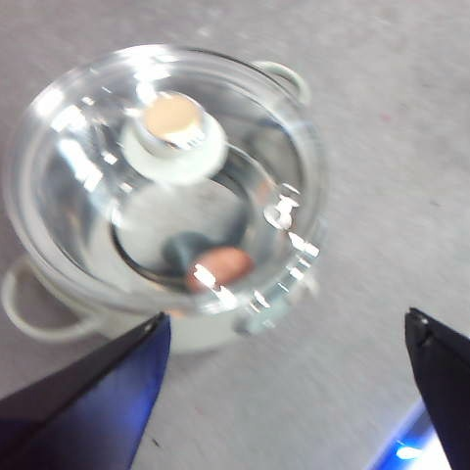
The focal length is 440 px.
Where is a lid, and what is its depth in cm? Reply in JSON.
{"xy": [164, 173], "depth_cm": 30.9}
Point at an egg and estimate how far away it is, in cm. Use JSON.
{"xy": [220, 264], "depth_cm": 38.7}
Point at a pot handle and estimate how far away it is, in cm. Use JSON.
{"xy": [21, 268], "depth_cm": 31.6}
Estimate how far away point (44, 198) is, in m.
0.336
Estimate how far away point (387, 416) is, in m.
0.426
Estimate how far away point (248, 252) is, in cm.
42.4
